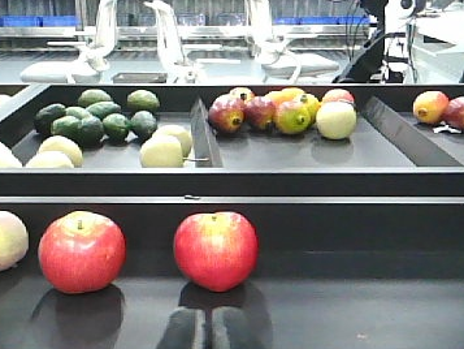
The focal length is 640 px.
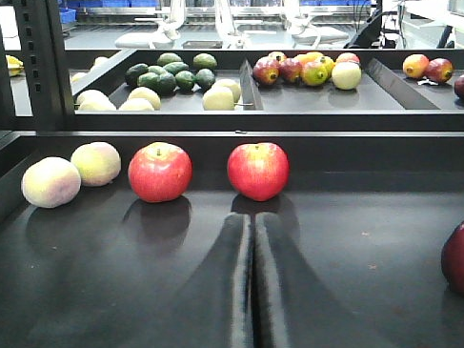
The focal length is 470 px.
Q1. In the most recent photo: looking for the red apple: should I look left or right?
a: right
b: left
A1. b

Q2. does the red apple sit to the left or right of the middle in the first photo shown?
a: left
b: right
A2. a

